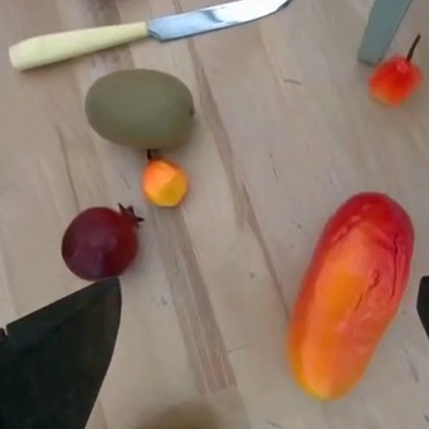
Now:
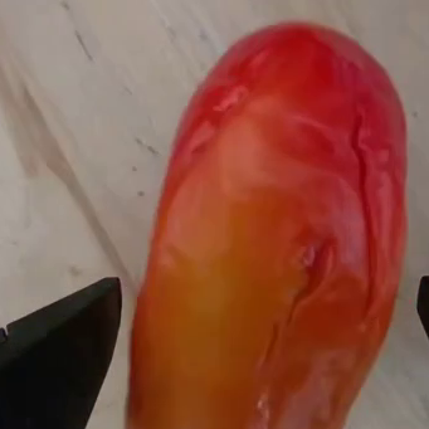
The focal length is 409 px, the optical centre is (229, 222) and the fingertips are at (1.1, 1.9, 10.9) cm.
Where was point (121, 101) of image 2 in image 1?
[288, 201]
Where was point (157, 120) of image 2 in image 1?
[303, 212]
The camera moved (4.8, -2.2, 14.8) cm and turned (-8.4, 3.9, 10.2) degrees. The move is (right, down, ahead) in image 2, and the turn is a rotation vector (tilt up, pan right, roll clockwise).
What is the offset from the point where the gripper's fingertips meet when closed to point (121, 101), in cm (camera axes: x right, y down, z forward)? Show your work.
In image 1: (288, 201)
Lens distortion: small
Without the rotation = (288, 201) rotated by (8.4, -3.9, -10.2) degrees = (251, 133)
Disparity in x = 251 − 121 = 130 px
Pixels from centre = 251 − 229 = 22 px
Depth = (focal length × move right − pixels from centre × move ahead) ÷ disparity = (409 × 4.8 − 22 × 14.8) ÷ 130 = (1963.2 − 325.6) ÷ 130 = 1637.6 ÷ 130 = 12.6 cm
Right of the camera = (x − centre x) × depth ÷ focal length = (121 − 229) × 12.6 ÷ 409 = -3.3 cm
Down from the camera = (y − centre y) × depth ÷ focal length = (101 − 222) × 12.6 ÷ 409 = -3.7 cm
Offset = (right, down, depth) − fingertips = (-3.3, -3.7, 12.6) − (1.1, 1.9, 10.9) = (-4.4, -5.6, 1.7) cm
Between the fingers? no
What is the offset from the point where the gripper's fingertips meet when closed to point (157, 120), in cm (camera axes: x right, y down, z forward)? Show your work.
In image 1: (303, 212)
Lens distortion: small
Without the rotation = (303, 212) rotated by (8.4, -3.9, -10.2) degrees = (267, 141)
Disparity in x = 267 − 157 = 110 px
Pixels from centre = 267 − 229 = 38 px
Depth = (focal length × move right − pixels from centre × move ahead) ÷ disparity = (409 × 4.8 − 38 × 14.8) ÷ 110 = (1963.2 − 562.4) ÷ 110 = 1400.8 ÷ 110 = 12.7 cm
Right of the camera = (x − centre x) × depth ÷ focal length = (157 − 229) × 12.7 ÷ 409 = -2.2 cm
Down from the camera = (y − centre y) × depth ÷ focal length = (120 − 222) × 12.7 ÷ 409 = -3.2 cm
Offset = (right, down, depth) − fingertips = (-2.2, -3.2, 12.7) − (1.1, 1.9, 10.9) = (-3.3, -5.1, 1.8) cm
Between the fingers? no
